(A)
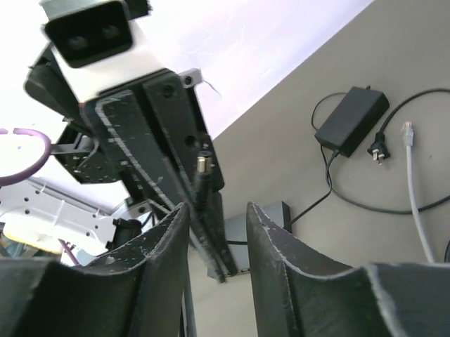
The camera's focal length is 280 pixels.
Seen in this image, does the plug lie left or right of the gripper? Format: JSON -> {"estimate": "right"}
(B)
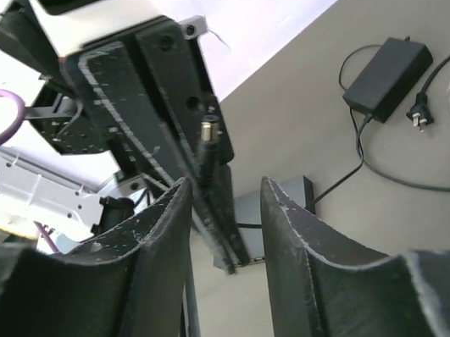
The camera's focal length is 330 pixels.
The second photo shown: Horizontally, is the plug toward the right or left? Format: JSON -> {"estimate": "right"}
